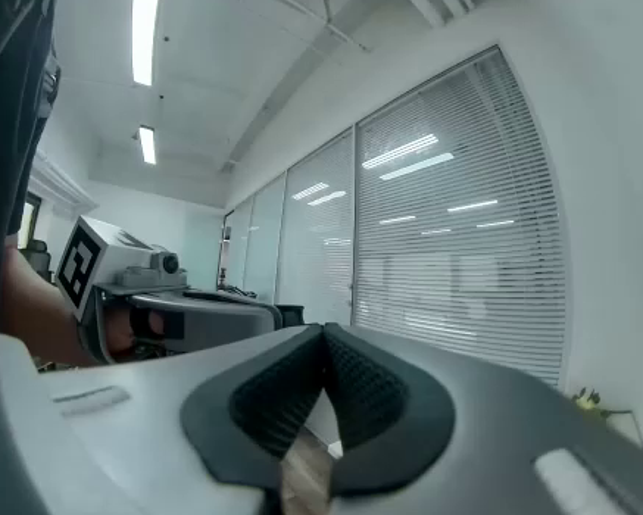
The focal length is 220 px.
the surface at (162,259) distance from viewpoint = 0.19 m
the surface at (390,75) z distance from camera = 1.24 m
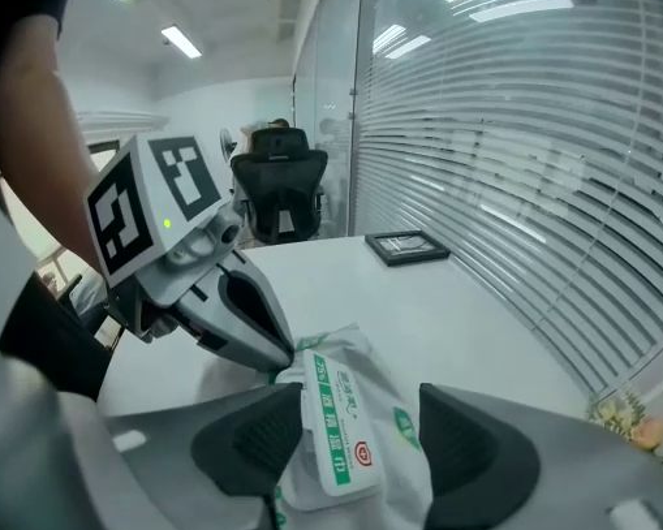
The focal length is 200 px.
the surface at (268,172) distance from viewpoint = 1.11 m
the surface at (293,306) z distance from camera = 0.28 m
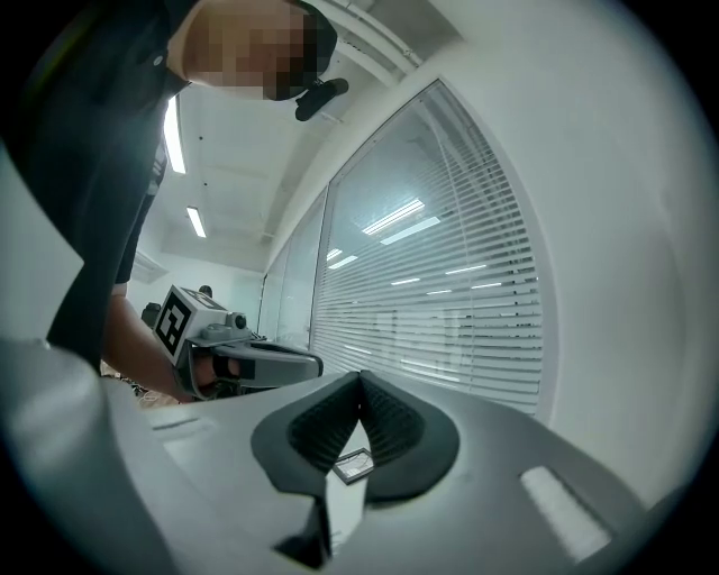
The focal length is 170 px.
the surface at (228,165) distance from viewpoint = 2.15 m
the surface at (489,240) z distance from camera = 0.37 m
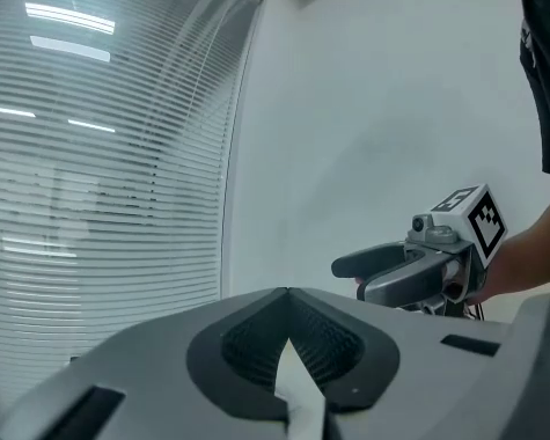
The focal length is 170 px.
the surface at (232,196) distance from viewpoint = 0.62 m
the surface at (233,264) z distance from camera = 0.62 m
